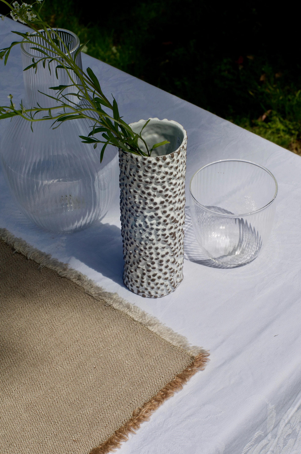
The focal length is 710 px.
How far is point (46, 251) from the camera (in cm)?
80.2
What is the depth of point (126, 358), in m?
0.693
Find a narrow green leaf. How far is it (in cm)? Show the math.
Location: (94, 81)
Edges: (87, 67), (104, 97)
Size in pixels = sqrt((104 - 87)**2 + (97 - 67)**2) = 34 px
True size ~ 3.0 cm
Depth = focal length * true size / size in pixels = 710 * 3.0 / 34 = 62.6 cm
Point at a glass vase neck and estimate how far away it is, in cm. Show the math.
Location: (48, 72)
Edges: (41, 106), (56, 29)
Size in pixels = sqrt((56 - 41)**2 + (106 - 29)**2) = 78 px
True size ~ 7.9 cm
Depth = focal length * true size / size in pixels = 710 * 7.9 / 78 = 71.9 cm
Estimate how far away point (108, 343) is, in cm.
70.5
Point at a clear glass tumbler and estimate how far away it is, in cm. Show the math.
Location: (233, 210)
Edges: (230, 267), (234, 159)
Size in pixels = sqrt((234 - 230)**2 + (267 - 159)**2) = 108 px
True size ~ 12.0 cm
Depth = focal length * true size / size in pixels = 710 * 12.0 / 108 = 78.9 cm
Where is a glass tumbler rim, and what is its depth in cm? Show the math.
Location: (228, 214)
Edges: (189, 190), (277, 189)
Size in pixels = sqrt((277 - 189)**2 + (190 - 189)**2) = 88 px
True size ~ 8.8 cm
Depth = focal length * true size / size in pixels = 710 * 8.8 / 88 = 71.0 cm
